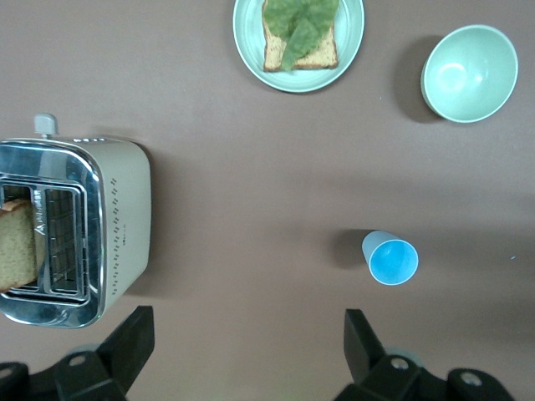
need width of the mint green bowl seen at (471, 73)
approximately 130 millimeters
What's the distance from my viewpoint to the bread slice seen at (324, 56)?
approximately 500 millimeters
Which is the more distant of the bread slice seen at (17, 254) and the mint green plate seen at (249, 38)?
the mint green plate
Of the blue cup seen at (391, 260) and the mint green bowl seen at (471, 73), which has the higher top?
the blue cup
